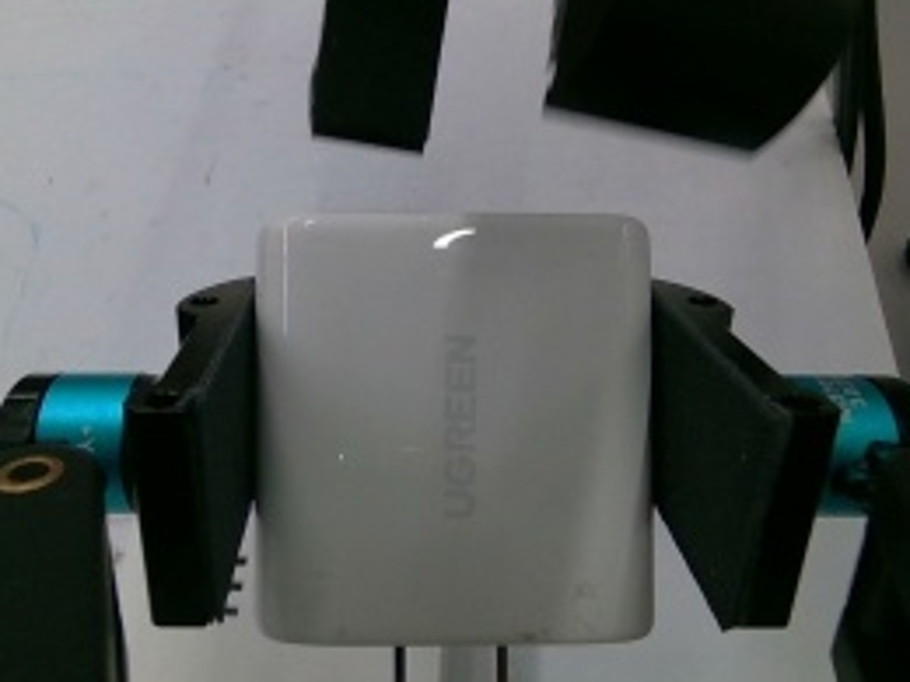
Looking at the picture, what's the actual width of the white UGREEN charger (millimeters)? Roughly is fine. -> Maybe 46 millimeters.
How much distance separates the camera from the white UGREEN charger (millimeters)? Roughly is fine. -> Around 89 millimeters.
